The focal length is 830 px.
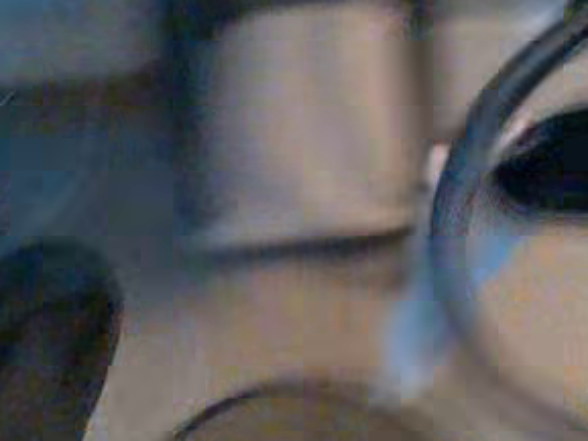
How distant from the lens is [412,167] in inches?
33.23

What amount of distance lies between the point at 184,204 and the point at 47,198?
0.527ft

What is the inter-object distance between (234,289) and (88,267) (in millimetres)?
779

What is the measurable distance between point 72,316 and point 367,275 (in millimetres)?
790

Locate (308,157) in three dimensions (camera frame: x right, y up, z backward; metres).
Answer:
(0.015, 0.066, -0.860)

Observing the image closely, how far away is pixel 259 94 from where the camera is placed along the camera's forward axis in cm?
90.9

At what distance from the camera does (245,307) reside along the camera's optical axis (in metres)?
0.857

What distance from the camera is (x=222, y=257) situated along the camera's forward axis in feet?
2.903

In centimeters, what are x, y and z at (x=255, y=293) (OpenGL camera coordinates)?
(-4.1, -7.7, -86.3)

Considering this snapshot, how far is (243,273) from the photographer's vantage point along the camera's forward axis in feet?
2.868

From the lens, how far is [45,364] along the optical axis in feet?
0.261

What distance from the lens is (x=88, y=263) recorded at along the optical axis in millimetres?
92

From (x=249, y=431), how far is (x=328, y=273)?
12.89 inches

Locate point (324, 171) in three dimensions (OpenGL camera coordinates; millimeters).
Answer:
(32, 51, -850)

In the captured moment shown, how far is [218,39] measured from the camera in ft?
3.156

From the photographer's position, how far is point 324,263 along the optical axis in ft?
2.874
